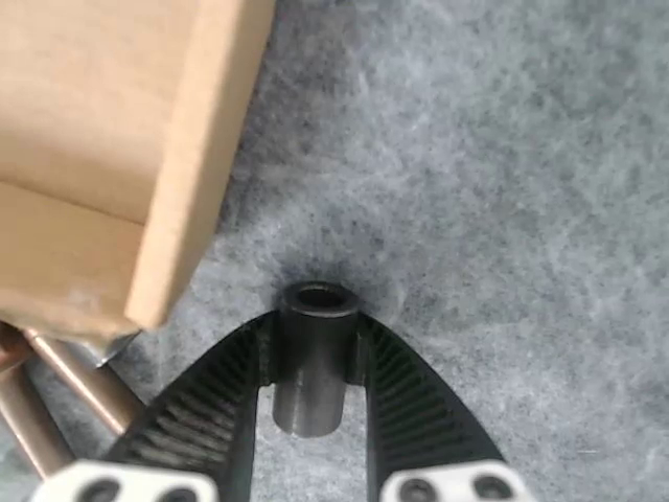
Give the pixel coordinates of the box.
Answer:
(125,137)

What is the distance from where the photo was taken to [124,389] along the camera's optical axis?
0.394 ft

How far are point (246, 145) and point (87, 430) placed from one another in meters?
0.092

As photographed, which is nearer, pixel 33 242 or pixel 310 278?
pixel 33 242

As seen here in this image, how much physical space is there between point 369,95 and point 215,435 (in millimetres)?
75

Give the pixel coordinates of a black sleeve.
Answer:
[309, 402]

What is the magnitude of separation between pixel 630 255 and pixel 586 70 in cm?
4.6

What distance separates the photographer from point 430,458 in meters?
0.081

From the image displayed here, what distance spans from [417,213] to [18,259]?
8.0 centimetres

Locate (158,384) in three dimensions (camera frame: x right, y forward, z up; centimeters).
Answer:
(-5.0, 12.7, -3.6)

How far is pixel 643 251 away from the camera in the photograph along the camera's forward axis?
4.56 inches

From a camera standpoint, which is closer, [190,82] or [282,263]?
[190,82]

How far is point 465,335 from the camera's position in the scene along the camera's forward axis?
123 millimetres

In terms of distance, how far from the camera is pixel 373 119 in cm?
10.6

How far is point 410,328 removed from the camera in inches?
4.82

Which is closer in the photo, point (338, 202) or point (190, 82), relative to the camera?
point (190, 82)

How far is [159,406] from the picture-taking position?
3.40 inches

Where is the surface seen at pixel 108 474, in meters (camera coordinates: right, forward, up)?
(-0.036, 0.071, -0.034)

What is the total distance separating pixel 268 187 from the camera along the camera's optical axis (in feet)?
0.362
